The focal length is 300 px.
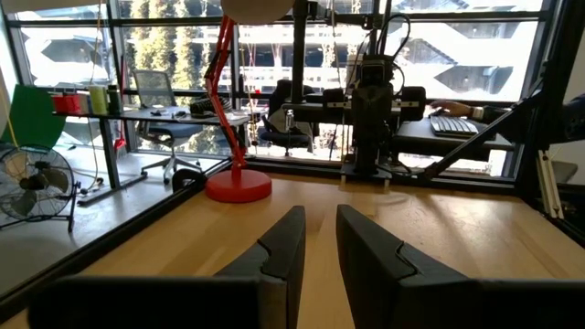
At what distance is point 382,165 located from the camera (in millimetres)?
796

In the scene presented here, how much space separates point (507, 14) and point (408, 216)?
2587 millimetres

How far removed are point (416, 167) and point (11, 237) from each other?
260.2 cm

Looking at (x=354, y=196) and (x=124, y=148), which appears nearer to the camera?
(x=354, y=196)

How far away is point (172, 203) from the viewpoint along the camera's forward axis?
1.903 feet

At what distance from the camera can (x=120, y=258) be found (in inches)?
16.52

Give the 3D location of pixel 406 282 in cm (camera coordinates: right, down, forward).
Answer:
(2.1, 2.2, 5.7)

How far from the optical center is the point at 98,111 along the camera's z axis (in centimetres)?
249.8

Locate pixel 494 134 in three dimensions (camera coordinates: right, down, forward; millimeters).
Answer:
(443, -74, 655)

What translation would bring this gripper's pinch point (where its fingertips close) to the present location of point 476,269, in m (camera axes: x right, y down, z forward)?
(0.241, 0.121, 0.298)

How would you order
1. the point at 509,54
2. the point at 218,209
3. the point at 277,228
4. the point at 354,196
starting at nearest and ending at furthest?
the point at 277,228 < the point at 218,209 < the point at 354,196 < the point at 509,54

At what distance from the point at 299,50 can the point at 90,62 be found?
10.664 feet

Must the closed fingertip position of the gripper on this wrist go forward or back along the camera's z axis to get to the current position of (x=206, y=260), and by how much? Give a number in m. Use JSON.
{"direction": "forward", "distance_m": 0.310}

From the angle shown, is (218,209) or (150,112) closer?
(218,209)

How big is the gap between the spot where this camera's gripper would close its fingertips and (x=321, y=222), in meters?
0.435

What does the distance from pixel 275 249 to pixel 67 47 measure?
4315mm

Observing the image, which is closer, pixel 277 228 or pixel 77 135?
pixel 277 228

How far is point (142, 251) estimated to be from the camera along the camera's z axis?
436 millimetres

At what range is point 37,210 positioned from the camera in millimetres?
2332

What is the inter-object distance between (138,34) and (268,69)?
143.6 centimetres

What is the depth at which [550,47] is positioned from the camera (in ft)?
1.934

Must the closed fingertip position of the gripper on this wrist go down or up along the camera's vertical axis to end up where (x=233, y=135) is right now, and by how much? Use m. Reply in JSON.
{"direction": "up", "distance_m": 0.093}

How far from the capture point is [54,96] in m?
2.568

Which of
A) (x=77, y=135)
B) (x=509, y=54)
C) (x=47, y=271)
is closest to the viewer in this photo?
(x=47, y=271)

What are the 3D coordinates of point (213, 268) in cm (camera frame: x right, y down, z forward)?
(-11.2, 13.7, 40.4)

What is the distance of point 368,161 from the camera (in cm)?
74.6

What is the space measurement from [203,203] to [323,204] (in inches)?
9.69
